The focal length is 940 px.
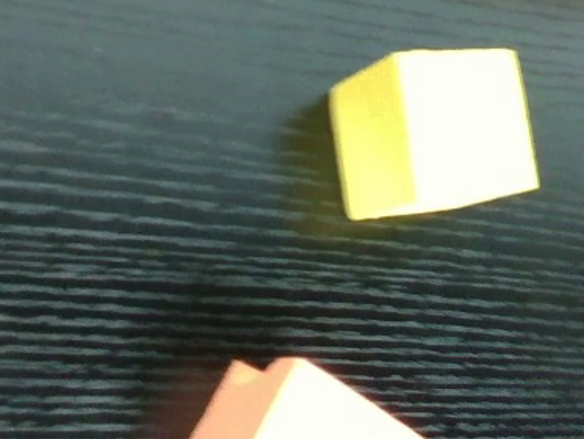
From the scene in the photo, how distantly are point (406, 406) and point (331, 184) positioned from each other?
63 mm

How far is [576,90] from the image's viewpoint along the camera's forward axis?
0.983ft

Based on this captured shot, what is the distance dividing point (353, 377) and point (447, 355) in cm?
3.0

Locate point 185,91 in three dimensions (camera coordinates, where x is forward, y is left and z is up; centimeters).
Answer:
(24.2, 2.7, 3.2)

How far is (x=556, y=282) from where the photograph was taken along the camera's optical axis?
0.28 metres

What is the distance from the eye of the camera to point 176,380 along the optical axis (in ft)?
0.75

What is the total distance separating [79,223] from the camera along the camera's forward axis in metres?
0.23

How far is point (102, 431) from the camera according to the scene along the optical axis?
0.22 m

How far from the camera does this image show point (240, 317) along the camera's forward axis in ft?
0.78

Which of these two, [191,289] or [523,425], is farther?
[523,425]

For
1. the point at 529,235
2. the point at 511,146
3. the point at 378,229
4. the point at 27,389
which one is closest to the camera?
the point at 27,389

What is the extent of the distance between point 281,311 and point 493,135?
70 mm

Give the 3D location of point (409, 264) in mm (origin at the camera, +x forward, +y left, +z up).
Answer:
(261, -33, -12)

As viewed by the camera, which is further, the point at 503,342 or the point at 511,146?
the point at 503,342

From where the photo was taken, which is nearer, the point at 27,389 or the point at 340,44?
the point at 27,389

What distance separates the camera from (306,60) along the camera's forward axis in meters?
0.26

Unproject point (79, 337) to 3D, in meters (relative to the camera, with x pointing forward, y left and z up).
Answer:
(0.221, 0.048, -0.027)

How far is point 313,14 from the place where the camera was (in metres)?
0.26

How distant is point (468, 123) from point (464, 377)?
0.248ft

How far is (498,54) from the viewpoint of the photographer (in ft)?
0.78

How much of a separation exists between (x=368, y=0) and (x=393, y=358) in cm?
10.2

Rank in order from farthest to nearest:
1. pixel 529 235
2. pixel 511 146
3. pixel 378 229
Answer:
pixel 529 235 → pixel 378 229 → pixel 511 146

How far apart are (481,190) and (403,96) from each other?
30mm
